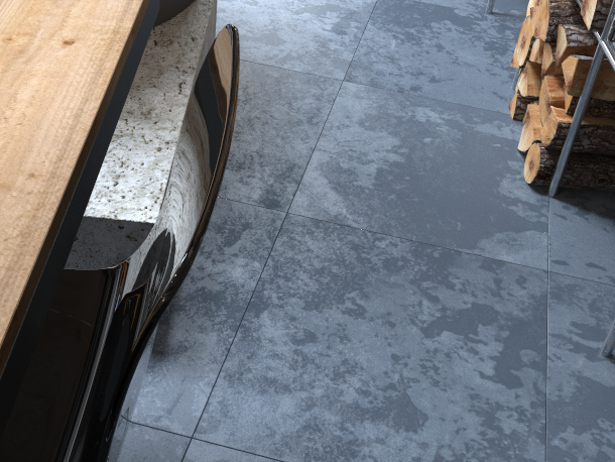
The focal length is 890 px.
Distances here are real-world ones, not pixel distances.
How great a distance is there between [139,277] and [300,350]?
68 cm

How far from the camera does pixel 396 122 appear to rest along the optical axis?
247 centimetres

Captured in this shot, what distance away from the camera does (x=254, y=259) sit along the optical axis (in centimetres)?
192

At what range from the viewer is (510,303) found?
1901 mm

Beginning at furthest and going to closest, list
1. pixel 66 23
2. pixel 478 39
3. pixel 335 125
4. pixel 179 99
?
pixel 478 39 → pixel 335 125 → pixel 179 99 → pixel 66 23

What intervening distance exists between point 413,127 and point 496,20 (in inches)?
34.2

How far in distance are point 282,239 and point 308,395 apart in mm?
465

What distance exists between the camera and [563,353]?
70.6 inches

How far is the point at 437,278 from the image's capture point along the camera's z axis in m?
1.94

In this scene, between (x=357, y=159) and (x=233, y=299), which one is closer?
(x=233, y=299)

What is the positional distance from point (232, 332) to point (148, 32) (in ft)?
2.24

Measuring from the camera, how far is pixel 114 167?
169 cm

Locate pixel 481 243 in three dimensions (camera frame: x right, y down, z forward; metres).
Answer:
(0.40, 0.03, 2.06)

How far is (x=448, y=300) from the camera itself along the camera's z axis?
6.19ft

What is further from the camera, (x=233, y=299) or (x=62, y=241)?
(x=233, y=299)

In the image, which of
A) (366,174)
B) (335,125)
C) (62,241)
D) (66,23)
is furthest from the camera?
(335,125)

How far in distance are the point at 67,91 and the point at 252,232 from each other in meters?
1.06

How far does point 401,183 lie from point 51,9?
1.25 meters

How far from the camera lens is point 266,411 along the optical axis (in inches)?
62.2

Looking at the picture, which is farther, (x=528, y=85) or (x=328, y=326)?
(x=528, y=85)

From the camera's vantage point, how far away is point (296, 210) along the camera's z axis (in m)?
2.08

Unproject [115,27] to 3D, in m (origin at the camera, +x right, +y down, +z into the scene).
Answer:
(-0.23, -0.25, 1.09)

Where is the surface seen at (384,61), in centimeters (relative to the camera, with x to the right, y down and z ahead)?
(24, -52, 276)
